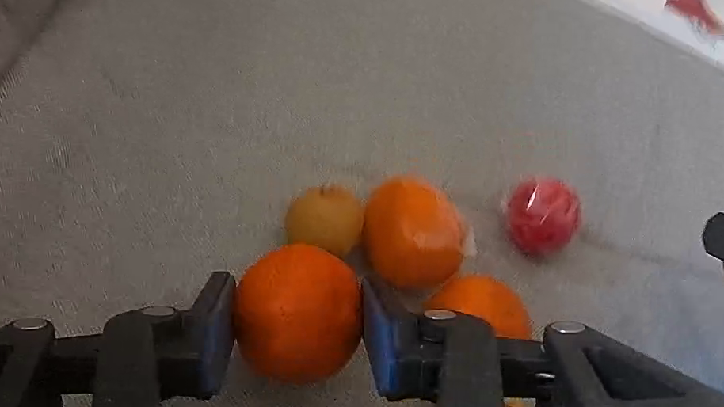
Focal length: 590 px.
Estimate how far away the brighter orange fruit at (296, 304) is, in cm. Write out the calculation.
True size ~ 3.3 cm
Opposite edges: (293, 245), (300, 382)
Size in pixels = sqrt((300 - 293)**2 + (382 - 245)**2) = 137 px
Distance from the camera = focal length * true size / size in pixels = 590 * 3.3 / 137 = 14.2 cm
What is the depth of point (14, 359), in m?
0.079
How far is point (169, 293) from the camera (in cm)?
17.5
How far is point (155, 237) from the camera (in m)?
0.183
